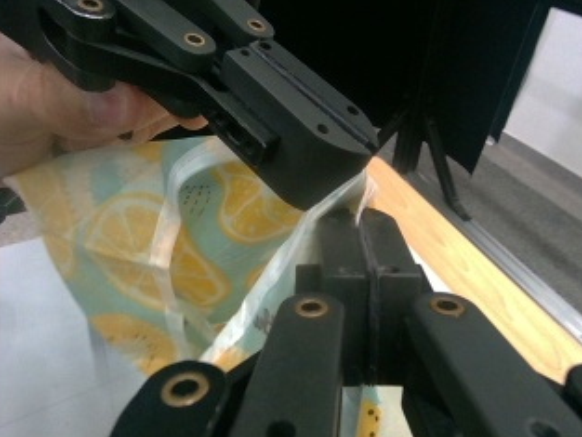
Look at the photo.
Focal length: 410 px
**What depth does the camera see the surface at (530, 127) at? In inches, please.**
About 66.4 in.

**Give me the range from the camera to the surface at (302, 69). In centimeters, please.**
About 10.2 cm.

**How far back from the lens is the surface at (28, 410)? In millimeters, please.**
I'd estimate 407 mm.

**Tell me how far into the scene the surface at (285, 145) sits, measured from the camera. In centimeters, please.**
It's about 9.5 cm away.

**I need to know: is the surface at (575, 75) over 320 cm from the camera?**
no

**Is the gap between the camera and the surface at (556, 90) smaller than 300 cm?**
yes

